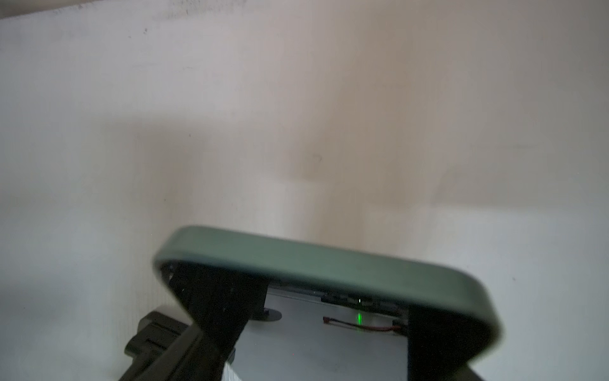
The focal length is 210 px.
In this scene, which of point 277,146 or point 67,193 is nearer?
point 277,146

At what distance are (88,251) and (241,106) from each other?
0.18 metres

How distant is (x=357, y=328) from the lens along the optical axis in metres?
0.11

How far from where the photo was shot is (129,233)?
17.7cm

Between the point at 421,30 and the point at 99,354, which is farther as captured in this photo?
the point at 99,354

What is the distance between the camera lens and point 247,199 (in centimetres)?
15.6

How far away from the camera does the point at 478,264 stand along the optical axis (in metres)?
0.13

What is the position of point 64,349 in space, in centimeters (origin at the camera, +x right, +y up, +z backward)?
(-22.5, -14.0, -19.6)

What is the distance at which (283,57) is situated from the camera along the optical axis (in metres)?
0.15

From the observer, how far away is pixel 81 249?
186 millimetres

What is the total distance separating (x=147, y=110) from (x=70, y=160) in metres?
0.09

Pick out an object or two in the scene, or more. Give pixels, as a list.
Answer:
- green-cased phone [329, 260]

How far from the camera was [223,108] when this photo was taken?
0.515 ft

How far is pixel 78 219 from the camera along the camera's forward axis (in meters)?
0.19

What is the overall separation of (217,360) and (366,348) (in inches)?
2.68

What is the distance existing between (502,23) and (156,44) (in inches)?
9.32

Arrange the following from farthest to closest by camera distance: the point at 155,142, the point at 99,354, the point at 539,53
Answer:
the point at 99,354
the point at 155,142
the point at 539,53

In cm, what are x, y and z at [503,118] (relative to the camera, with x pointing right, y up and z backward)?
(11.6, 3.7, -12.8)
